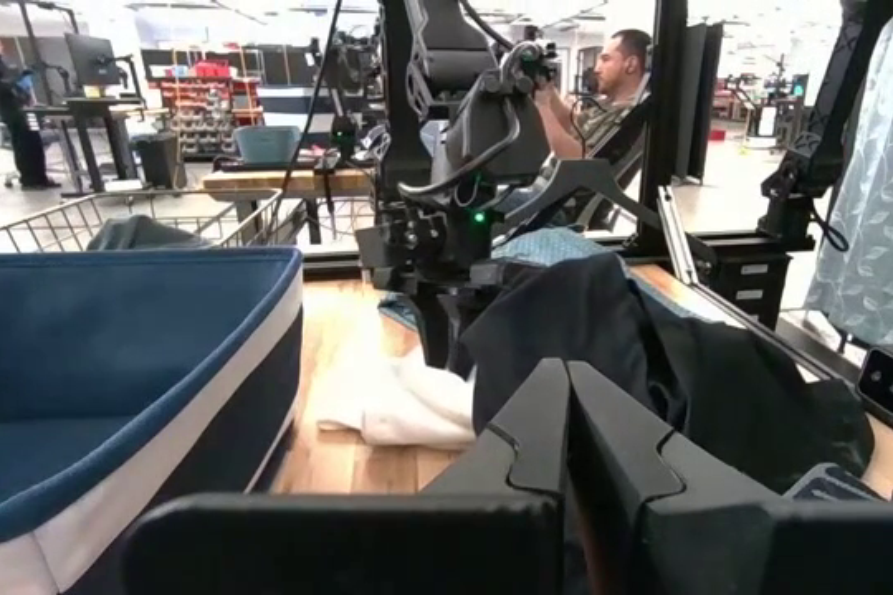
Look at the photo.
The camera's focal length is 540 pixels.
- How far must I translate sideways so my jaws align with the white cloth at (407, 407)? Answer in a sentence.
- The sideways correction needed to align the end effector with the white cloth at (407, 407) is 4.2 inches to the left.
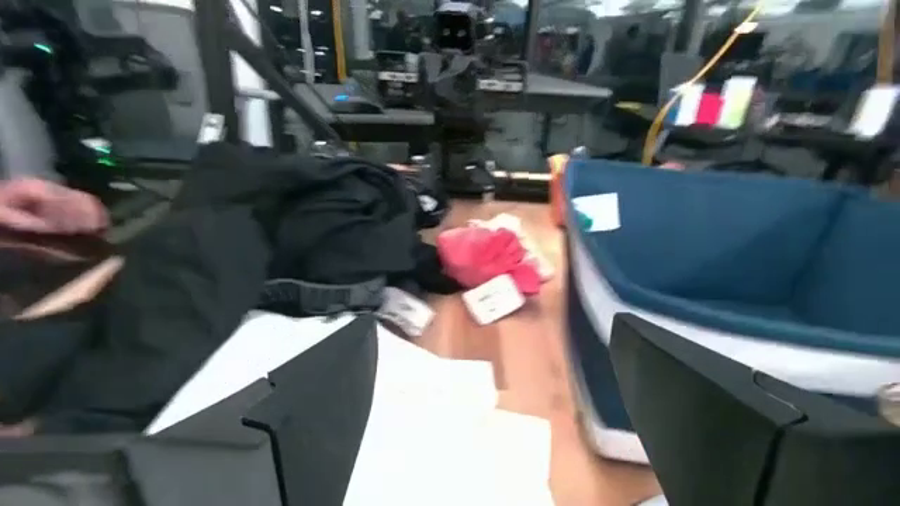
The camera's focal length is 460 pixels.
- How far must I translate sideways so my jaws align with the black cloth at (304, 218)? Answer in a sentence.
- The sideways correction needed to align the end effector with the black cloth at (304, 218) is 4.7 inches to the left.
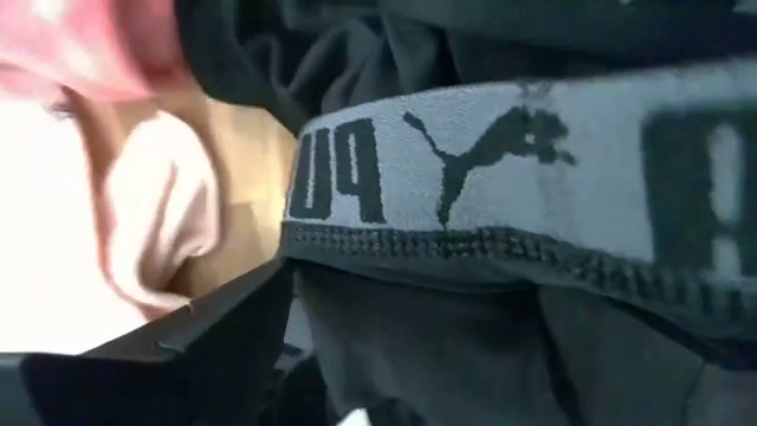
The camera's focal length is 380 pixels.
- How far must I translate sideways so my jaws align with the pink cloth at (101, 237)? Answer in a sentence.
- The sideways correction needed to align the end effector with the pink cloth at (101, 237) is 4.9 inches to the left.
